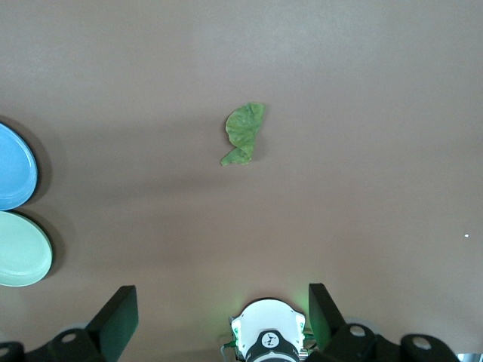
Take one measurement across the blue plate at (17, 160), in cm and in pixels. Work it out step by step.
Real size ≈ 14.8 cm
Edge pixels: (18, 136), (18, 206)
Size in pixels = 206 - 136 = 70 px
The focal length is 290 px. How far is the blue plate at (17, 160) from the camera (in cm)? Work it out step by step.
Distance from the camera = focal length * real size / size in pixels = 290 * 14.8 / 70 = 61.3 cm
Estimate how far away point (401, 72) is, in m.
0.545
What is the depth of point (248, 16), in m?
0.509
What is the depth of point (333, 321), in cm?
11.4
